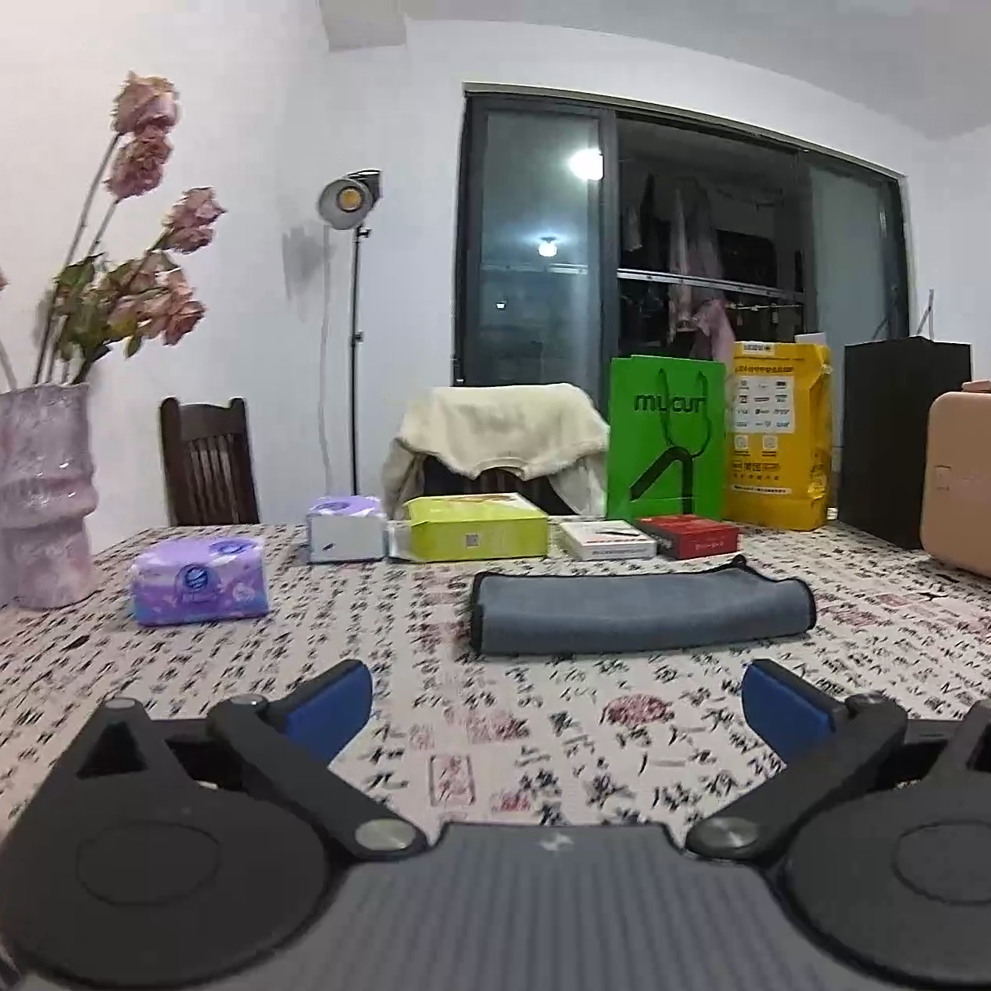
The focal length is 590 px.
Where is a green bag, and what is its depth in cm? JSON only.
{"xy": [668, 438], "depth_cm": 88.6}
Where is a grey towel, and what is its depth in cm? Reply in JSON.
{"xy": [641, 614], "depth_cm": 46.1}
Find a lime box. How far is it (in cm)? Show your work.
Pixel: (477, 528)
Opposite edges: (409, 529), (548, 526)
Size in pixels = sqrt((548 - 409)^2 + (529 - 526)^2) = 139 px
Actual size: about 17.4 cm
Depth = focal length * actual size / size in pixels = 590 * 17.4 / 139 = 73.9 cm
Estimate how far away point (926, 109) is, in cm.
235.4
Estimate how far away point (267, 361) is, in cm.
158.0
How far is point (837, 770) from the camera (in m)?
0.071
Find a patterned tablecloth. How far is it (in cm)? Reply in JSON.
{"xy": [531, 751], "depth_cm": 31.5}
